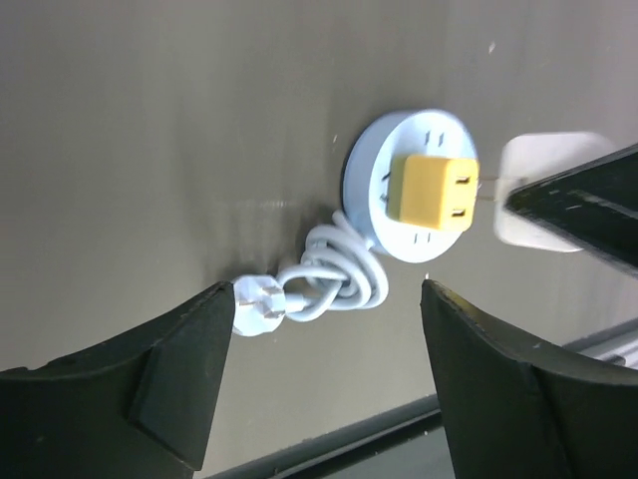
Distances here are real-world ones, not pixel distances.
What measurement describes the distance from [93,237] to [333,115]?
15.3 centimetres

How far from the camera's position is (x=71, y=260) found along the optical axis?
192 millimetres

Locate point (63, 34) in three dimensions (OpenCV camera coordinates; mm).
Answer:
(-115, -91, 170)

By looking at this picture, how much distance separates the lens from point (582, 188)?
0.197 meters

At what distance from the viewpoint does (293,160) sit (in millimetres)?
238

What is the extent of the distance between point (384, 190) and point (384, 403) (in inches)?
7.70

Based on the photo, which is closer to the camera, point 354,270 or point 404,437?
point 354,270

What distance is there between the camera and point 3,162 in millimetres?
170

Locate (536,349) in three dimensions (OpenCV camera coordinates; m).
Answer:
(0.045, 0.023, 0.082)

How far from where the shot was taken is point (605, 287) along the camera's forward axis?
1.615ft

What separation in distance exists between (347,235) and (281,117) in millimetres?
79

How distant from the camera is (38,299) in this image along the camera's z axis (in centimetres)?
18.9

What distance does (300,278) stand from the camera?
260mm

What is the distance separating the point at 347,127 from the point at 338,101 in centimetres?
1.7

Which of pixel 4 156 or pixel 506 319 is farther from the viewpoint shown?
pixel 506 319

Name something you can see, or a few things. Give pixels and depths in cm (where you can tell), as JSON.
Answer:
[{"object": "coiled white cord", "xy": [334, 274]}, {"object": "round socket hub", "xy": [399, 140], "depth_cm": 23.7}]

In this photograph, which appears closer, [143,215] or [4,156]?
[4,156]

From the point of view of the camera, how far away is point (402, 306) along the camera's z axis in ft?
1.034
